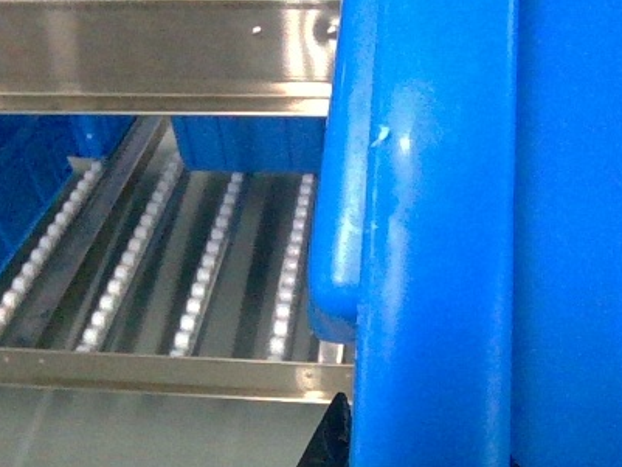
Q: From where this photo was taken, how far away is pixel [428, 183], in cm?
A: 6.6 cm.
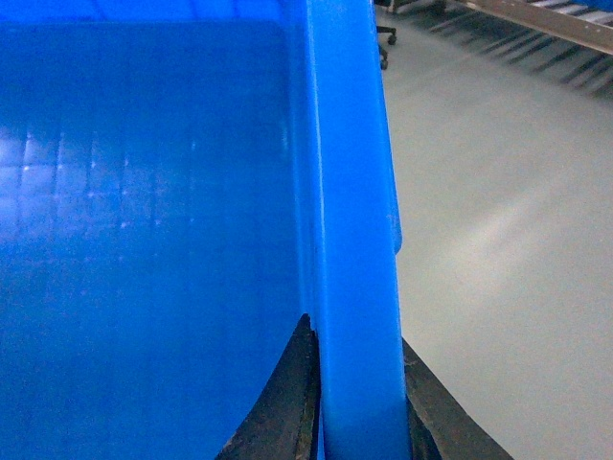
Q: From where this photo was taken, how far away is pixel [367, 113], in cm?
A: 8.3 cm.
